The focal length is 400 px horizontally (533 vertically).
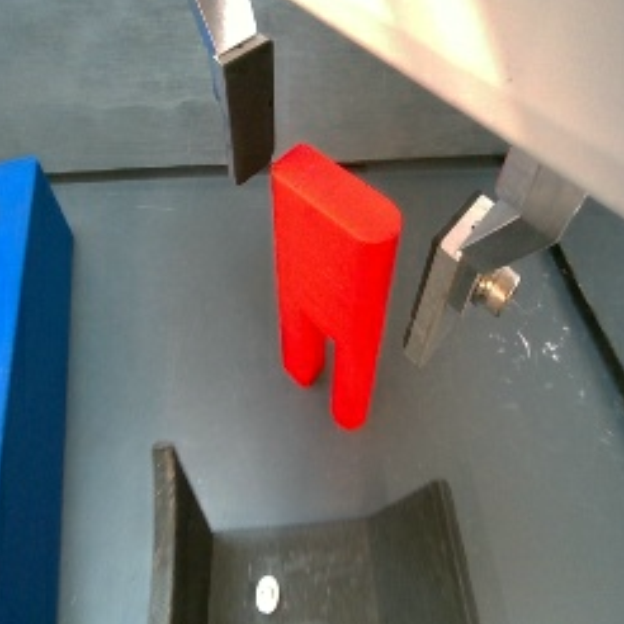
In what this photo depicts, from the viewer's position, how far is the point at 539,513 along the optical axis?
0.189 meters

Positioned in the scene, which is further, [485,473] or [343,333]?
[485,473]

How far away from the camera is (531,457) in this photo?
202 millimetres

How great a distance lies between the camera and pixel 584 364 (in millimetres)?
231

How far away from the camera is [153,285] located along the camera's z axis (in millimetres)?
256

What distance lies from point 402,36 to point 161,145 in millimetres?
267

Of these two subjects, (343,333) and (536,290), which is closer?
(343,333)

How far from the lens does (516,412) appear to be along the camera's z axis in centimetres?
21.5

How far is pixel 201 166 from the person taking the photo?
1.012ft

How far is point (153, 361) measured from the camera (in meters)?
0.228

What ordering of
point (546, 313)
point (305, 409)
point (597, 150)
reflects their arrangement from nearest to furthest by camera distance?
point (597, 150) → point (305, 409) → point (546, 313)

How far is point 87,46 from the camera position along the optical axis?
0.291 metres

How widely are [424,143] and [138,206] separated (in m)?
0.222

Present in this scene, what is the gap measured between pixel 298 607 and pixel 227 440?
7.1 cm

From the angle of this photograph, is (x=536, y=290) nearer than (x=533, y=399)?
No

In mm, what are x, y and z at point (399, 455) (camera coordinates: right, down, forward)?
(44, 55, 202)

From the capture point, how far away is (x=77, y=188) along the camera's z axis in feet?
0.996

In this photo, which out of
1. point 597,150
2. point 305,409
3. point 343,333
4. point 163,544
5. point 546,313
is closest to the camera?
point 597,150

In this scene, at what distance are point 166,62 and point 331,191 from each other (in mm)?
218

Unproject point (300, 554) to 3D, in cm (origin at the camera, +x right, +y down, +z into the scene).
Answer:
(-0.5, 8.0, 17.2)

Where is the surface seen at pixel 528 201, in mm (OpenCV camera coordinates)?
(48, -18, 88)

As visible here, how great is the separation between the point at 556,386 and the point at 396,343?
0.089 metres

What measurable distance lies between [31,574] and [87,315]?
0.122 m
